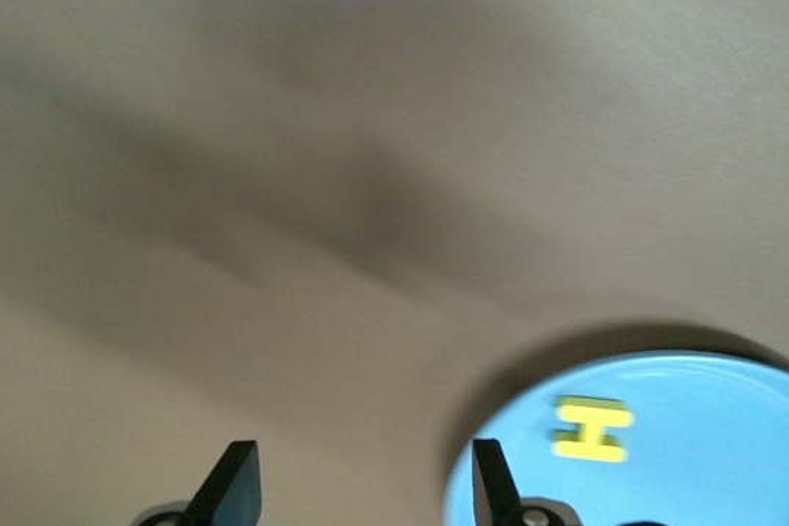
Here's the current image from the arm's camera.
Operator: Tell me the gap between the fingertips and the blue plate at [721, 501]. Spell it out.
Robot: two hundred seven millimetres
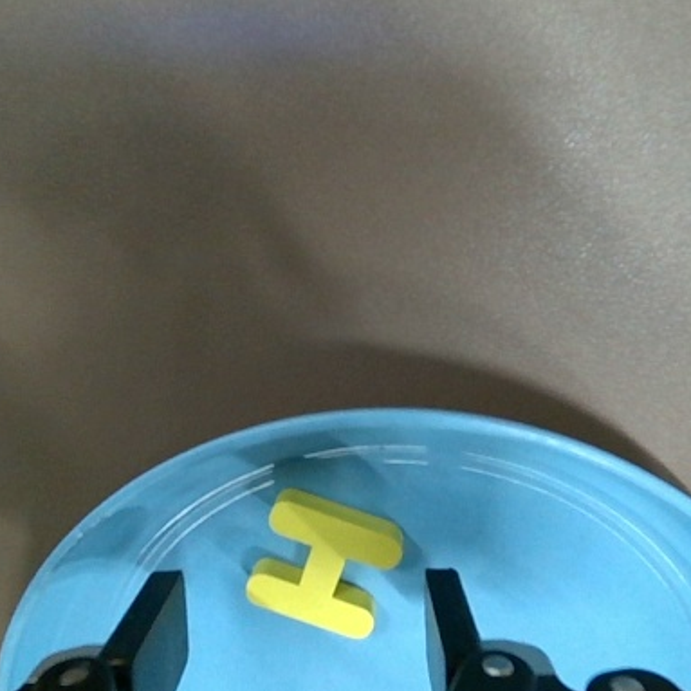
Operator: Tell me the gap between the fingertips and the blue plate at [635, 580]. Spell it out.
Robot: seventy-eight millimetres
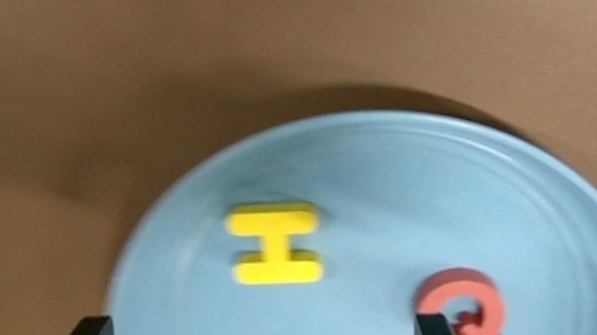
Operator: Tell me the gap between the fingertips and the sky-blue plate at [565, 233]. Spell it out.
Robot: one hundred twenty-two millimetres
